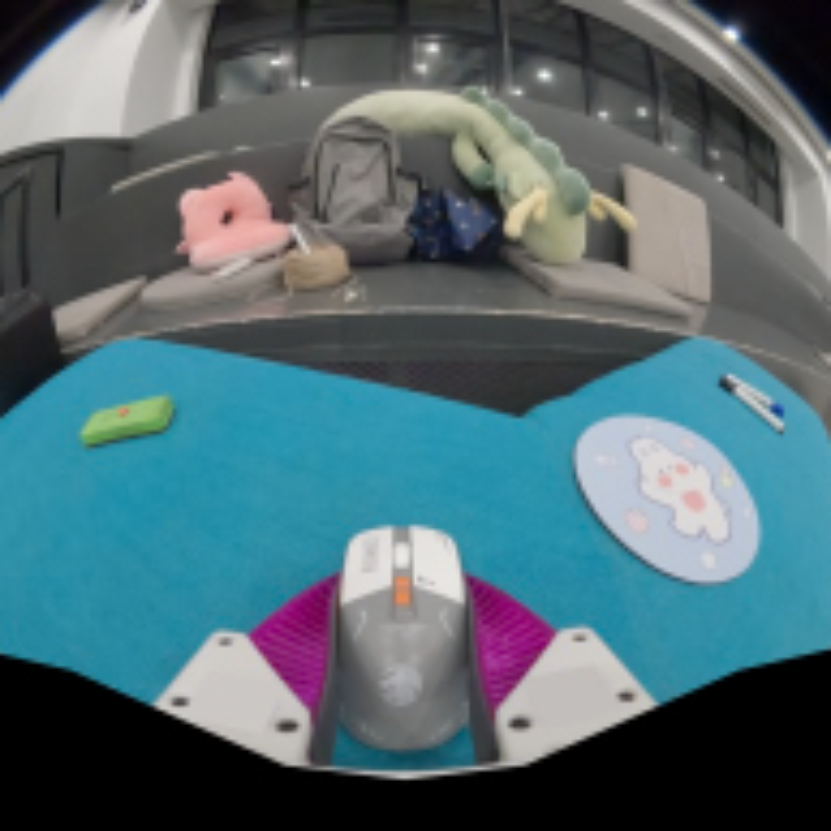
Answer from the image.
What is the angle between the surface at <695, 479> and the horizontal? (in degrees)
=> ~1 deg
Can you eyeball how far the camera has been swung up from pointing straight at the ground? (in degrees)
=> ~57 deg
